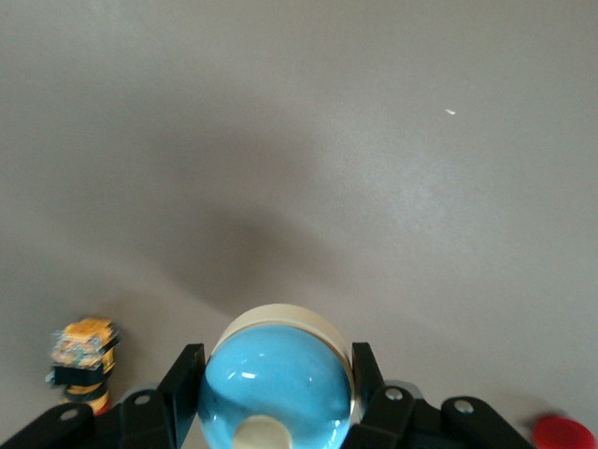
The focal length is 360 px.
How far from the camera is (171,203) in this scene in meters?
0.26

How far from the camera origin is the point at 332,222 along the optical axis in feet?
0.84

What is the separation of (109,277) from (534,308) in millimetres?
317

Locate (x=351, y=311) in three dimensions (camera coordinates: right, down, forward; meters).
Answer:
(0.038, 0.063, 0.269)

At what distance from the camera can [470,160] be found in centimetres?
24.7

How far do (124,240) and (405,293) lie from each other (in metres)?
0.21

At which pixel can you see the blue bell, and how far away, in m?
(276, 388), 0.125 m

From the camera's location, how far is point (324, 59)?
238 millimetres

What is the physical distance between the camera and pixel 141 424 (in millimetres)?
98

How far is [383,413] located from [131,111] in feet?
0.79

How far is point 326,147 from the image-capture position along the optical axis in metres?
0.25

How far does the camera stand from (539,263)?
259 mm

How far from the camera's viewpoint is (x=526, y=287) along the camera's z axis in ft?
0.86

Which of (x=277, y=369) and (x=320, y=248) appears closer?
(x=277, y=369)

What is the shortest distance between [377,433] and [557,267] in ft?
0.79

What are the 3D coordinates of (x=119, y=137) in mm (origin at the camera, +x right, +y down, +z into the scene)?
(-127, -62, 251)

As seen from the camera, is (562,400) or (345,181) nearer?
(345,181)

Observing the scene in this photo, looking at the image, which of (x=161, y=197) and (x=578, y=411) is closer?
(x=161, y=197)
